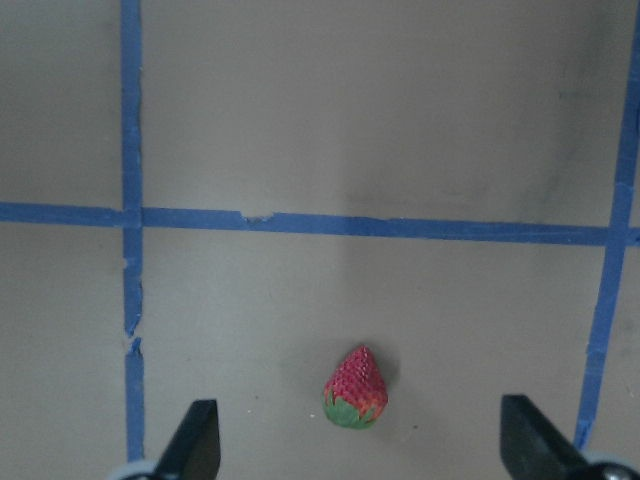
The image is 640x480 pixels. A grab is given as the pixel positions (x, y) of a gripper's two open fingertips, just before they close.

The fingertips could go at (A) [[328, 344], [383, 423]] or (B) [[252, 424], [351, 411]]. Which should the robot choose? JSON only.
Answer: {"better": "A", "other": "finger_hits_object"}

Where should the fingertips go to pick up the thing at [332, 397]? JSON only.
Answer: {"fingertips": [[302, 392], [403, 378]]}

